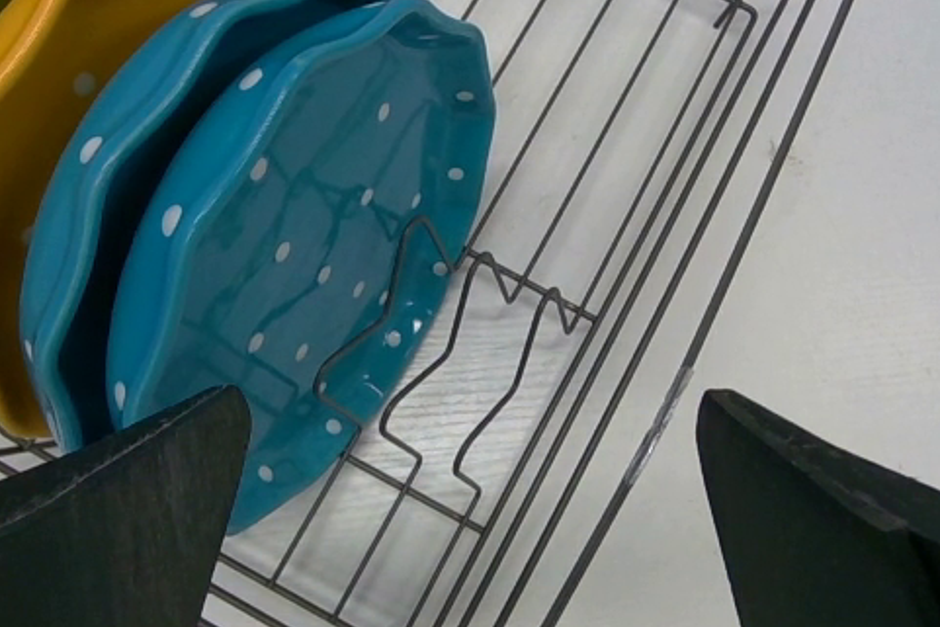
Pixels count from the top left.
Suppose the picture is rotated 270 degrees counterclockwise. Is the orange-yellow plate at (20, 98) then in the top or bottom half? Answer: top
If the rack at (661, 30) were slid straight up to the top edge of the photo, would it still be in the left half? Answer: no
